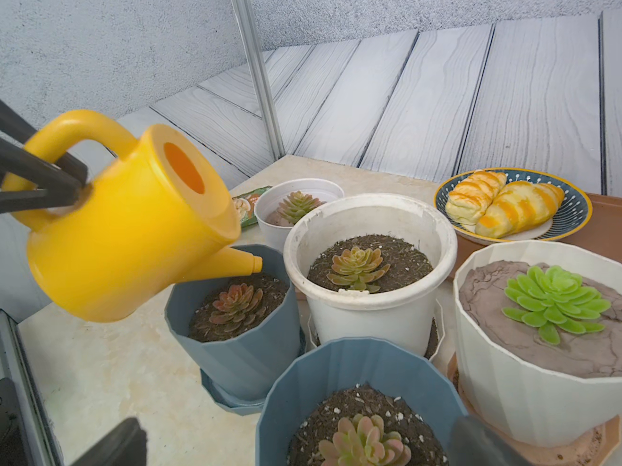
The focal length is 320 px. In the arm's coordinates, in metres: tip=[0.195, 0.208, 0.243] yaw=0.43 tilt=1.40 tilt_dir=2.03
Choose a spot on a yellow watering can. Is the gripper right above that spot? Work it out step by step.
Yellow watering can: at (128, 234)
Where the gripper would land: below the image
Gap right in the image ≈ -0.111 m
Gap up in the image ≈ 0.116 m
Image right, in the arm's axes = (cos(yaw), sin(yaw)) = (cos(0.43), sin(0.43)) = (0.909, 0.417)
Image up, in the arm's axes = (-sin(yaw), cos(yaw)) = (-0.417, 0.909)
Move = gap right × image right + gap up × image up = -0.111 × (0.909, 0.417) + 0.116 × (-0.417, 0.909) = (-0.149, 0.059) m
Goal = tip + move = (0.195, 0.208) + (-0.149, 0.059) = (0.046, 0.267) m
Length of the move = √((-0.149)² + 0.059²) = 0.160 m
Lined up (within 0.02 m)? 0.160 ≥ 0.02, so no
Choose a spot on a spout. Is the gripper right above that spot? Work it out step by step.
Spout: at (241, 266)
Where the gripper would land: below the image
Gap right in the image ≈ -0.074 m
Gap up in the image ≈ 0.176 m
Image right, in the arm's axes = (cos(yaw), sin(yaw)) = (cos(0.43), sin(0.43)) = (0.909, 0.417)
Image up, in the arm's axes = (-sin(yaw), cos(yaw)) = (-0.417, 0.909)
Move = gap right × image right + gap up × image up = -0.074 × (0.909, 0.417) + 0.176 × (-0.417, 0.909) = (-0.141, 0.129) m
Goal = tip + move = (0.195, 0.208) + (-0.141, 0.129) = (0.054, 0.337) m
Length of the move = √((-0.141)² + 0.129²) = 0.191 m
Lined up (within 0.02 m)? 0.191 ≥ 0.02, so no
